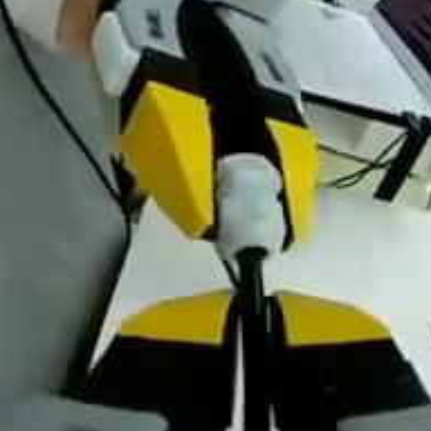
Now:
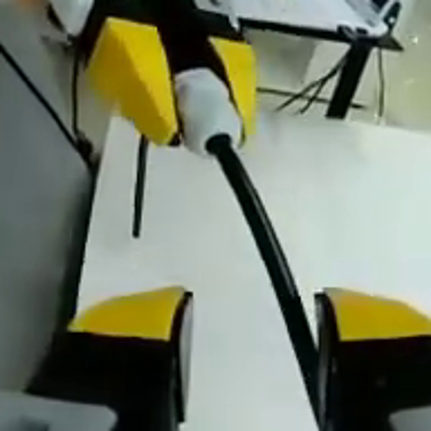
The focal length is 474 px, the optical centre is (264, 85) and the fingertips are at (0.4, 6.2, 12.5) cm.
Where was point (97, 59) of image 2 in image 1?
[134, 126]
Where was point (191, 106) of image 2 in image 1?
[231, 204]
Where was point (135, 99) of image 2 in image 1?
[170, 181]
